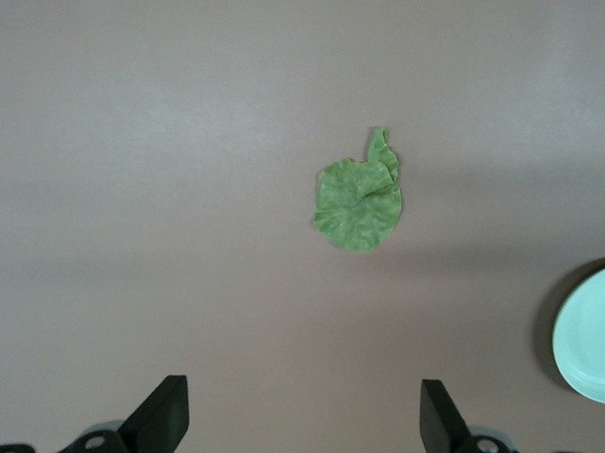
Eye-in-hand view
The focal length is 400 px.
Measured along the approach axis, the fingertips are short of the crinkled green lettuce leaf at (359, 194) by 0.346 m.
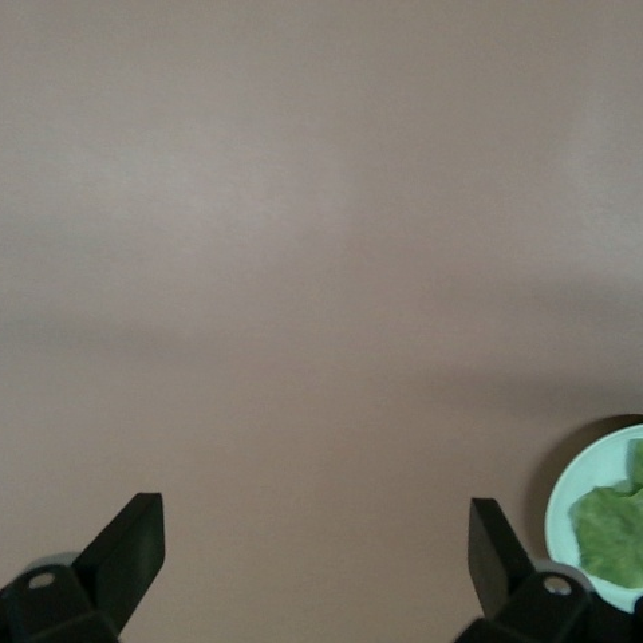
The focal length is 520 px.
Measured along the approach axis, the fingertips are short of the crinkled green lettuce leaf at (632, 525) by 0.315 m.
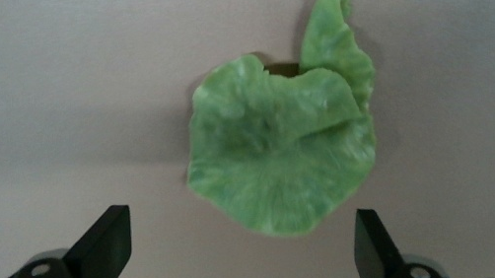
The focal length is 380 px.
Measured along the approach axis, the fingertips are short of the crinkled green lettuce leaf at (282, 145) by 0.058 m.
